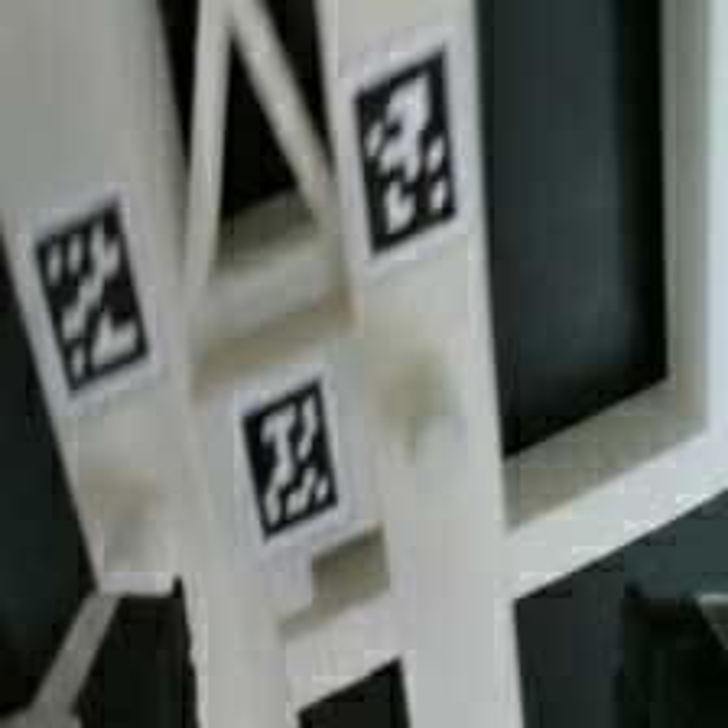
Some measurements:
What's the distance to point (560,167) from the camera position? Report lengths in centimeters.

That's 21.3 centimeters.

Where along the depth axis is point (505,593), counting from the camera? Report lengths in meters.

Roughly 0.134 meters from the viewpoint.

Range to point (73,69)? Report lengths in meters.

Estimated at 0.102 meters.

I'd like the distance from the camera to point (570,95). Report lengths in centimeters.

The camera is 20.6 centimeters from point (570,95).

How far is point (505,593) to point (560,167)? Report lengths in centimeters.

roughly 12.0 centimeters

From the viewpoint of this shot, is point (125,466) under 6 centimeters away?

no

